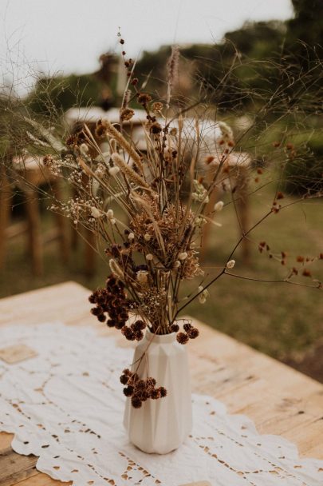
In the real world, how wide is the white ceramic vase seen at x=165, y=410? Round it. Answer in a sentence.
I'd put it at 9 centimetres.
Length of the white ceramic vase seen at x=165, y=410 (longest side)? Round it. Tell me briefly.
Looks like 17 centimetres.
The vase rim — real length? Round it. Tell me briefly.
close to 4 centimetres
How much distance separates the camera from the white ceramic vase seen at x=165, y=410? Round it. Tell me briefly.
Around 118 centimetres.
